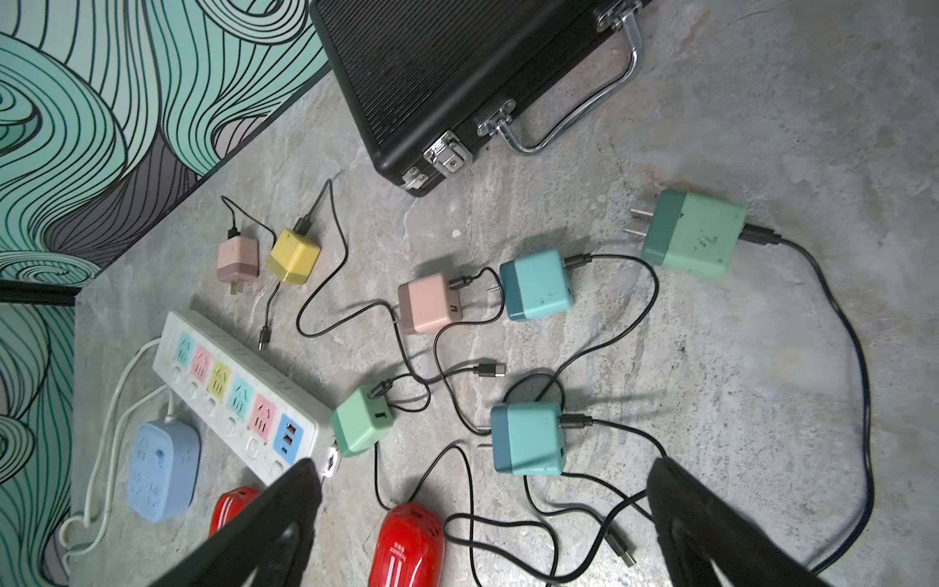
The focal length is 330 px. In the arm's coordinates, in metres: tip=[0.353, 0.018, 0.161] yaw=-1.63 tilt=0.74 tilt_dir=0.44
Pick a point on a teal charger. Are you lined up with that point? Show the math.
Teal charger: pixel (528, 439)
Where the gripper would land if lowered vertically: (568, 403)
Offset right in the picture ≈ -0.021 m
Offset up in the picture ≈ -0.019 m
Picture right, in the arm's axes = (cos(yaw), sin(yaw)) = (cos(-1.63), sin(-1.63)) = (-0.059, -0.998)
Picture up, in the arm's axes = (-sin(yaw), cos(yaw)) = (0.998, -0.059)
Move = offset right × picture right + offset up × picture up = -0.021 × (-0.059, -0.998) + (-0.019) × (0.998, -0.059) = (-0.018, 0.022) m
Goal = tip + move = (0.353, 0.018) + (-0.018, 0.022) = (0.335, 0.040) m
Distance to move = √((-0.018)² + 0.022²) = 0.028 m
Lined up (within 0.02 m)? 0.028 ≥ 0.02, so no
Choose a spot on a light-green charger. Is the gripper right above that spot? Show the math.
Light-green charger: pixel (363, 422)
Where the gripper would land if lowered vertically: (568, 403)
Offset right in the picture ≈ -0.163 m
Offset up in the picture ≈ -0.021 m
Picture right, in the arm's axes = (cos(yaw), sin(yaw)) = (cos(-1.63), sin(-1.63)) = (-0.059, -0.998)
Picture up, in the arm's axes = (-sin(yaw), cos(yaw)) = (0.998, -0.059)
Move = offset right × picture right + offset up × picture up = -0.163 × (-0.059, -0.998) + (-0.021) × (0.998, -0.059) = (-0.011, 0.164) m
Goal = tip + move = (0.353, 0.018) + (-0.011, 0.164) = (0.342, 0.182) m
Distance to move = √((-0.011)² + 0.164²) = 0.164 m
Lined up (within 0.02 m)? 0.164 ≥ 0.02, so no
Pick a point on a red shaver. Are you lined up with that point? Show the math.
Red shaver: pixel (406, 550)
Where the gripper would land if lowered vertically: (568, 403)
Offset right in the picture ≈ -0.116 m
Offset up in the picture ≈ -0.101 m
Picture right, in the arm's axes = (cos(yaw), sin(yaw)) = (cos(-1.63), sin(-1.63)) = (-0.059, -0.998)
Picture up, in the arm's axes = (-sin(yaw), cos(yaw)) = (0.998, -0.059)
Move = offset right × picture right + offset up × picture up = -0.116 × (-0.059, -0.998) + (-0.101) × (0.998, -0.059) = (-0.094, 0.122) m
Goal = tip + move = (0.353, 0.018) + (-0.094, 0.122) = (0.259, 0.140) m
Distance to move = √((-0.094)² + 0.122²) = 0.154 m
Lined up (within 0.02 m)? 0.154 ≥ 0.02, so no
